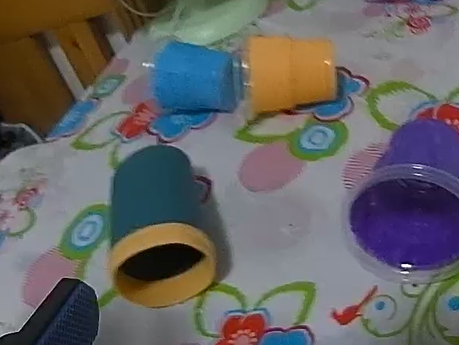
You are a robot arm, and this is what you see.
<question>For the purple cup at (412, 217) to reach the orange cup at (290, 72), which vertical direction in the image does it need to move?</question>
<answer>Up</answer>
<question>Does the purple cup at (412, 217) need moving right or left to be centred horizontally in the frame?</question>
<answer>Left</answer>
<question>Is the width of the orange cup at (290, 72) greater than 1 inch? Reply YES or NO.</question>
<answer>YES</answer>
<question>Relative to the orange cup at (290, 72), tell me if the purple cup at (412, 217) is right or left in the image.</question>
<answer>Right</answer>
